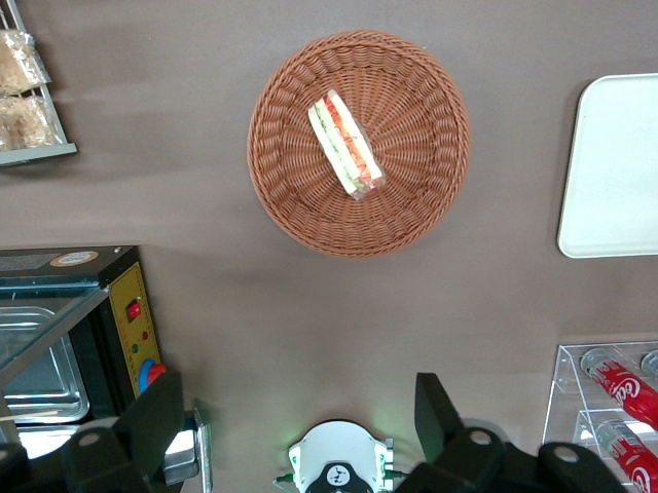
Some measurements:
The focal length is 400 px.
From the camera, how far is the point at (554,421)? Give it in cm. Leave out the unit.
75.0
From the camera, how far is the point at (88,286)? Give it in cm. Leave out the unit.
51.8
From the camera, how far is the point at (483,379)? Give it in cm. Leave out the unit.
71.8
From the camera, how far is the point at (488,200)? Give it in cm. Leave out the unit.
60.6
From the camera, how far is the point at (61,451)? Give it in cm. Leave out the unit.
10.1
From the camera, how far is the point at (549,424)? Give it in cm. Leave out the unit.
75.3
